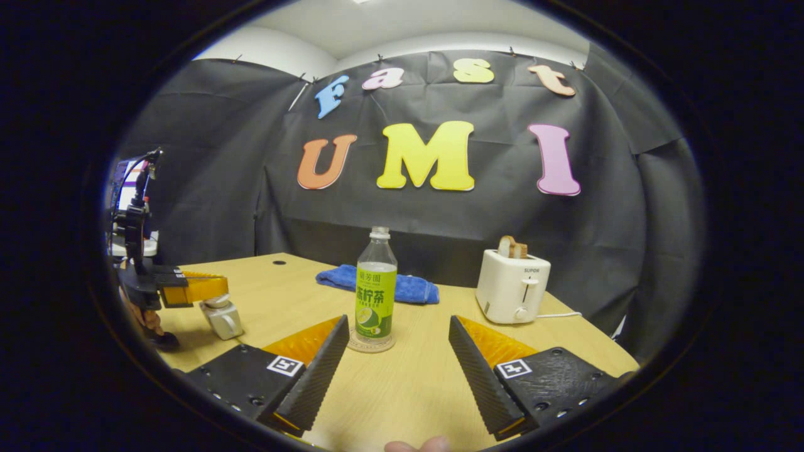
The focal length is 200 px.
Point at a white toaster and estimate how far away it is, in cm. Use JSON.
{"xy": [512, 285], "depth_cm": 35.3}
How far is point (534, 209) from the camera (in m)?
0.532
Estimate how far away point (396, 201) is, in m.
0.701
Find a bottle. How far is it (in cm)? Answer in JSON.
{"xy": [375, 289], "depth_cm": 27.0}
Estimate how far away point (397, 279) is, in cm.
59.9
